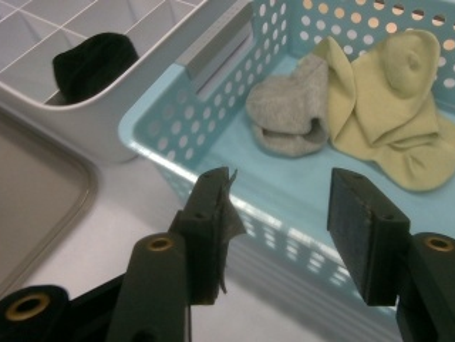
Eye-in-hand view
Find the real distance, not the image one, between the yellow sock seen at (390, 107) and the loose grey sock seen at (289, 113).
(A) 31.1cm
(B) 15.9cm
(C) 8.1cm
C

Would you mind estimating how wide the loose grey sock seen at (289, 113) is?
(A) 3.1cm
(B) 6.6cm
B

